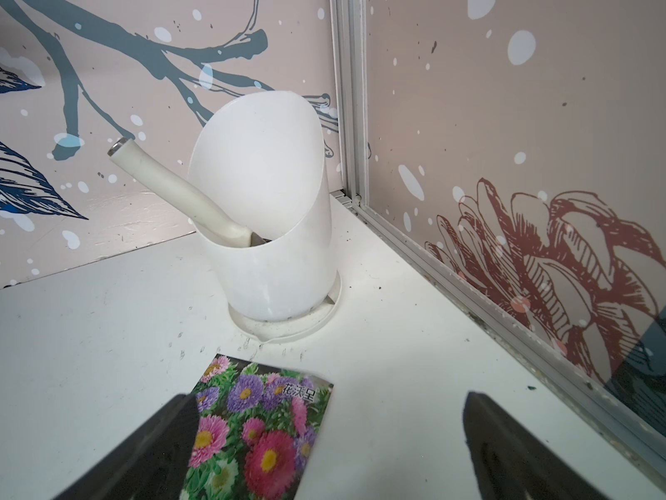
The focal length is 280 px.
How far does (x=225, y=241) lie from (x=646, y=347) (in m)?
0.349

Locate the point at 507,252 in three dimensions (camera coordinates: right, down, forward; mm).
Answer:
(195, 3, 320)

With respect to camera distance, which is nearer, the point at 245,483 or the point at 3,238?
the point at 245,483

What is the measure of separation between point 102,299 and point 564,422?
449 millimetres

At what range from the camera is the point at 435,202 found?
0.399 metres

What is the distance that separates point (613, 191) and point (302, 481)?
0.987 ft

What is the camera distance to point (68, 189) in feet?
1.327

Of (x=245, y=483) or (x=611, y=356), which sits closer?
(x=245, y=483)

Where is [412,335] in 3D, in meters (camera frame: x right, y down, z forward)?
(0.073, 0.073, 0.259)

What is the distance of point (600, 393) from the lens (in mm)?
240

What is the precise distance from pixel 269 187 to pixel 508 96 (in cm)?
24.0

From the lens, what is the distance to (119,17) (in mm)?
359

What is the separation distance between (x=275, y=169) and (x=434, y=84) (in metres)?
0.235

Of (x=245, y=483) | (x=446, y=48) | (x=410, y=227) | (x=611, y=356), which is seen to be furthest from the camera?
(x=410, y=227)

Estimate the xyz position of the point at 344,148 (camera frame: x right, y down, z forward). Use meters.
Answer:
(0.022, -0.186, 0.552)

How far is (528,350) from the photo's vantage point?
27.4cm

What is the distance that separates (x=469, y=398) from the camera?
0.094 metres

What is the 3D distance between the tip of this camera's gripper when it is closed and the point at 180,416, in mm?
47

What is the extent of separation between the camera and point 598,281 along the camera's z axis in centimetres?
24.9

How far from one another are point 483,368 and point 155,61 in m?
0.535

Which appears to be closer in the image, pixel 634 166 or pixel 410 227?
pixel 634 166

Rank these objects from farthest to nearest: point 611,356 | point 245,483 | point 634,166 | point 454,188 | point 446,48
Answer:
point 454,188 → point 446,48 → point 611,356 → point 634,166 → point 245,483

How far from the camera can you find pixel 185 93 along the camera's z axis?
1.396 ft

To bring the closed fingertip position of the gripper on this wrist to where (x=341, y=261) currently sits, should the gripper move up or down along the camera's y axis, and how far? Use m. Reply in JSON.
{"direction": "up", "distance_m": 0.036}

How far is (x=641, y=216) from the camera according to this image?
21.3 cm

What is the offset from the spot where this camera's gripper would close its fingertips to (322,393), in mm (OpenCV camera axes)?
(-6, 54, 124)

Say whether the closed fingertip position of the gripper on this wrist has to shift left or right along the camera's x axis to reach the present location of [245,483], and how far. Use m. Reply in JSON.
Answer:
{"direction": "left", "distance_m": 0.054}
